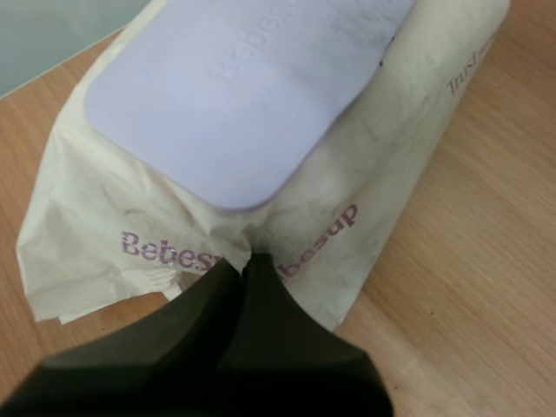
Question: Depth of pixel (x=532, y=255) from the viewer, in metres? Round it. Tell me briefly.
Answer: The camera's distance to pixel (x=532, y=255) comes out to 0.15 metres.

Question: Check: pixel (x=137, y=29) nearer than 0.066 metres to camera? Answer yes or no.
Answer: no

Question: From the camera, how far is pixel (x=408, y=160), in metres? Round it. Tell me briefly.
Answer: The picture puts pixel (x=408, y=160) at a depth of 0.13 metres.

